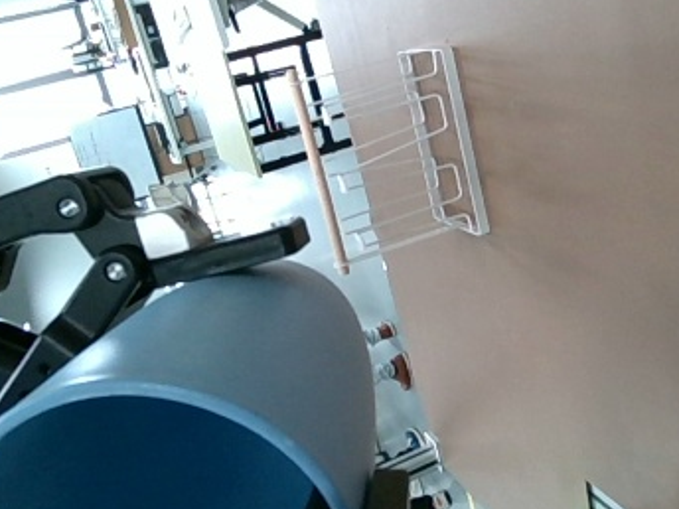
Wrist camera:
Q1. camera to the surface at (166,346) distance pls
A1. About 5.7 inches from the camera.

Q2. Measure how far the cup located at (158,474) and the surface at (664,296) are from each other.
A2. It's about 21.6 inches.

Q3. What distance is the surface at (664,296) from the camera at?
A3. Around 25.1 inches.

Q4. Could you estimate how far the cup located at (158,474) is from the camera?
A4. Depth: 7.7 inches.

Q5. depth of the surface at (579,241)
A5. About 29.1 inches from the camera.

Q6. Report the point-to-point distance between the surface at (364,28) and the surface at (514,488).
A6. Roughly 28.6 inches in a straight line.

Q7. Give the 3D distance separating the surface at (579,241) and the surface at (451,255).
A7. The distance is about 13.8 inches.

